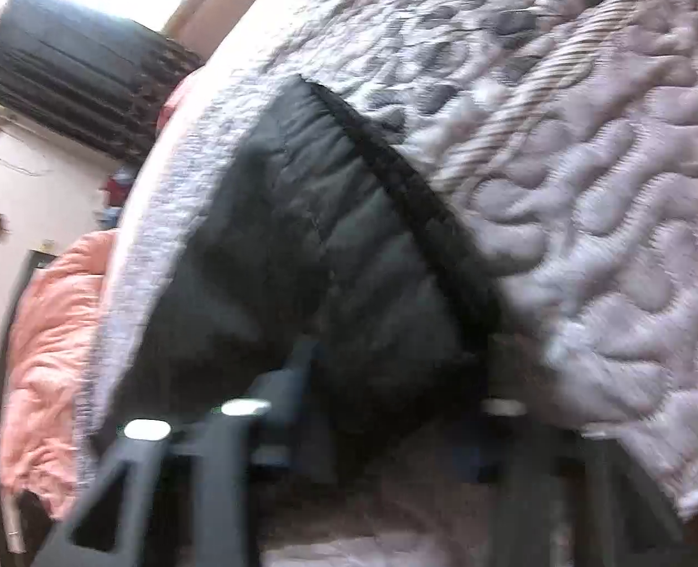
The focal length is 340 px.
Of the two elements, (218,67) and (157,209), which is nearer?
(157,209)

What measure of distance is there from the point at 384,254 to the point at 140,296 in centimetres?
37.5

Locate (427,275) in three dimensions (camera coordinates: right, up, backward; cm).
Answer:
(2.3, 0.2, -9.7)

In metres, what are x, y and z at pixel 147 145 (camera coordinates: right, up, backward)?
(-2.021, 1.305, -2.717)

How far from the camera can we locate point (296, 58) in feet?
0.733

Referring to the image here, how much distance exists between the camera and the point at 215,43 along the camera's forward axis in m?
2.289

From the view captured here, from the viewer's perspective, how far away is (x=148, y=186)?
2.459ft

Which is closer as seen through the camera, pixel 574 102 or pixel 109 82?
pixel 574 102

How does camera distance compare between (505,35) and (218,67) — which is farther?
(218,67)

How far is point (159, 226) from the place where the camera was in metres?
0.379

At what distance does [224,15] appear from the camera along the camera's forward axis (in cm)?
212.3

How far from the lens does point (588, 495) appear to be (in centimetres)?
4.7

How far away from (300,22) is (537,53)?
10.79 inches

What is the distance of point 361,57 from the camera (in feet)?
0.492

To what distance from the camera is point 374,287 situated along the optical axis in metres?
0.104

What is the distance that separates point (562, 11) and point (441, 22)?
0.056m

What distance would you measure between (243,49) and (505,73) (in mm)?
504

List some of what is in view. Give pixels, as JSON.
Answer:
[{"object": "pants", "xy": [318, 253]}]
